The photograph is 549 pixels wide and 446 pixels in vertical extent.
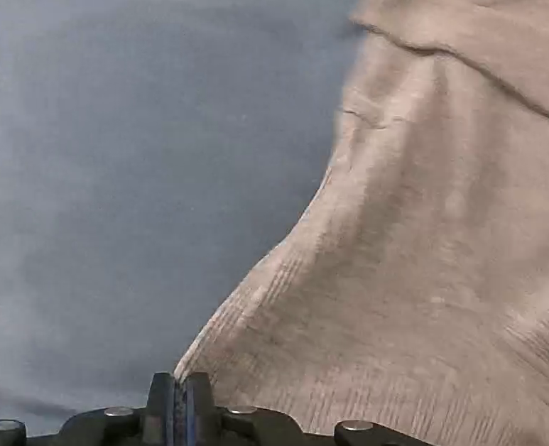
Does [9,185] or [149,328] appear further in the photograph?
[9,185]

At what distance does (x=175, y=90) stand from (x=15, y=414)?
0.20 m

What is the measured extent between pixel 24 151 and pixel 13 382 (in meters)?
0.14

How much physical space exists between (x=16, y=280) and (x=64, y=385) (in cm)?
6.7

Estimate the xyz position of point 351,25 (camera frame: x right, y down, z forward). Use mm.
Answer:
(53, -127, 329)

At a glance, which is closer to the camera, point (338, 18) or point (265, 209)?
point (265, 209)

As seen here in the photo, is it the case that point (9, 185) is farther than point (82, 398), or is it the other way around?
point (9, 185)

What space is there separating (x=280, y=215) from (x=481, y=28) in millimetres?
180

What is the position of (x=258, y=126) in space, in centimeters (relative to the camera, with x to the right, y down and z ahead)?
(-0.8, -5.3, 28.9)

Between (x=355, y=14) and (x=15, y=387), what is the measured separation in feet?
0.98

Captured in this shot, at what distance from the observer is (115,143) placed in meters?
0.29

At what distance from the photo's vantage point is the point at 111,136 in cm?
29.3

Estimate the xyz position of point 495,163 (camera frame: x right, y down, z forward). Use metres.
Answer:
(0.114, -0.032, 0.257)

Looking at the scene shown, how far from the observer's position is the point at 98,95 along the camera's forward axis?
1.016 feet

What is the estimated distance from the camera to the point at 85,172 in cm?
28.1

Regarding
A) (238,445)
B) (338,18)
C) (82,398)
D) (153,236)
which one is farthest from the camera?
(338,18)

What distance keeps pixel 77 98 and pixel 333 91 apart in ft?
0.51

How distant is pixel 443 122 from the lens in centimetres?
26.6

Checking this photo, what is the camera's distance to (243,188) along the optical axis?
0.27 meters

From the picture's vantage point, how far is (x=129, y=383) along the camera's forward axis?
22.1cm

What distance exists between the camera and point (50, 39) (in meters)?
0.34

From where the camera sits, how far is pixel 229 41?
0.33 metres

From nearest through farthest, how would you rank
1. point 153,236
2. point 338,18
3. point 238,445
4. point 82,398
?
point 238,445 → point 82,398 → point 153,236 → point 338,18
